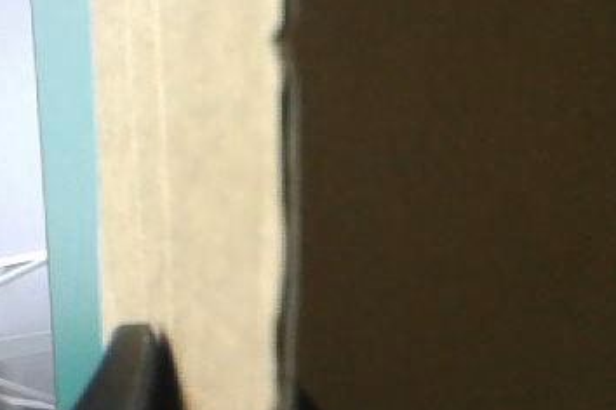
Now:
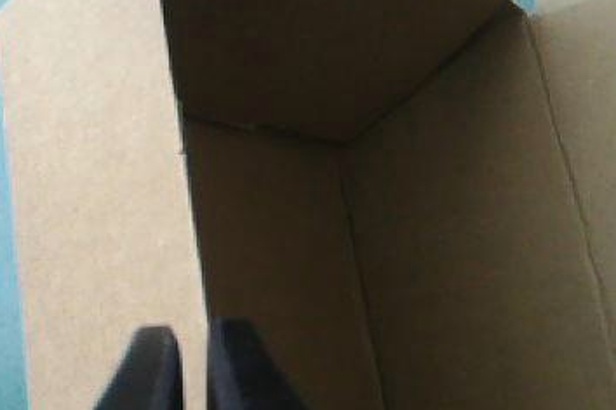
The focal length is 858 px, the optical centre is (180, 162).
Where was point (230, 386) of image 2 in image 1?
on the gripper
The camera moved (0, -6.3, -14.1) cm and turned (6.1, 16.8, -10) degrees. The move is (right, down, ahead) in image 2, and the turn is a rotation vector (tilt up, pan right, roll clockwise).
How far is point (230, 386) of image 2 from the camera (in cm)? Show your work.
Same point in image 1: it moves with the camera, so can't triangulate
Depth ≈ 9.6 cm
